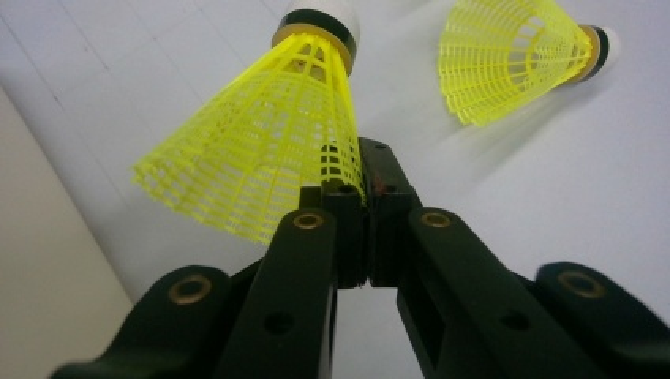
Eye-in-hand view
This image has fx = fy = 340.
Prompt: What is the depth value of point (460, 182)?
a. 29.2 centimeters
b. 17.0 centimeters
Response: b

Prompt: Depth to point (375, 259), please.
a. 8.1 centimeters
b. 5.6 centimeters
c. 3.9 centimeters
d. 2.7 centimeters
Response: a

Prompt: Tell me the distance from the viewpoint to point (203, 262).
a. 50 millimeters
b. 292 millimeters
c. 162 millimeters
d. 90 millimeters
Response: c

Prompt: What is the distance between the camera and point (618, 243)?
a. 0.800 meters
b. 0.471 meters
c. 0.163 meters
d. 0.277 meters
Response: c

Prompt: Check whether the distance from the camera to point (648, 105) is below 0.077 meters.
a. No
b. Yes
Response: a

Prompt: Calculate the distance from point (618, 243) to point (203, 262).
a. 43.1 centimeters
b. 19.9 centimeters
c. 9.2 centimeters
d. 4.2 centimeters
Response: b

